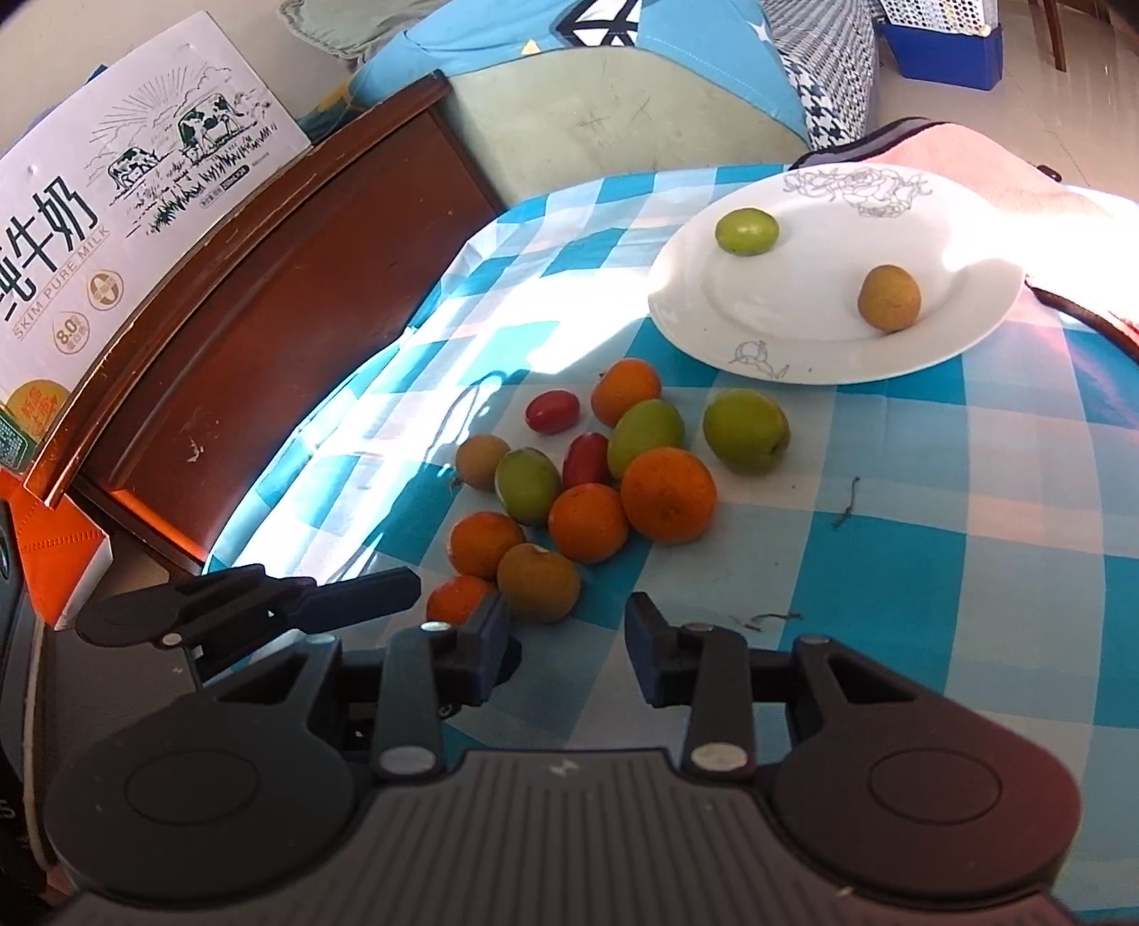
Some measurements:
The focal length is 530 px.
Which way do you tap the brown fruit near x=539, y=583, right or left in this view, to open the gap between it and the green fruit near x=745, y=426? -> left
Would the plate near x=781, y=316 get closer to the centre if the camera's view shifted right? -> yes
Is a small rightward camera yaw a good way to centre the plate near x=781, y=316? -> yes
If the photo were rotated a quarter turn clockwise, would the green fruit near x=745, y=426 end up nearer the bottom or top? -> bottom
